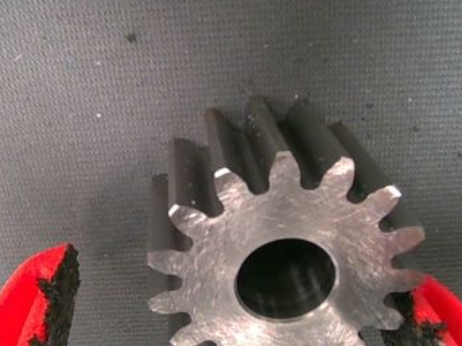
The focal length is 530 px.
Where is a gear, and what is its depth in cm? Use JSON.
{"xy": [286, 271], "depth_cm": 8.6}
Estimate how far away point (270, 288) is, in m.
0.086
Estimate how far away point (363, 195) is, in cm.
7.3
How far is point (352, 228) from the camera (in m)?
0.074
